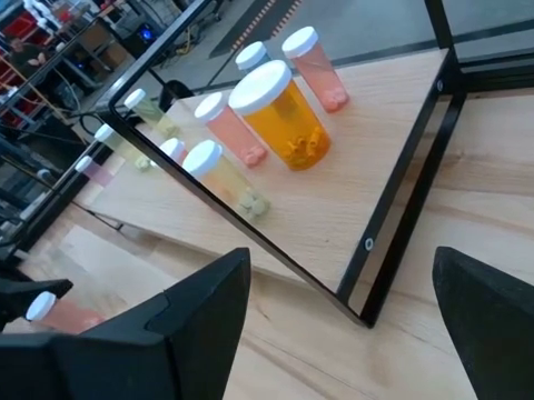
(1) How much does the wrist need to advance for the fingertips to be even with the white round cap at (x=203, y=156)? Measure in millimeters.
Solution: 105 millimeters.
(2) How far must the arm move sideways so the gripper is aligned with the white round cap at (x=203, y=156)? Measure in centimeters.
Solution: Left by 6.7 centimeters.
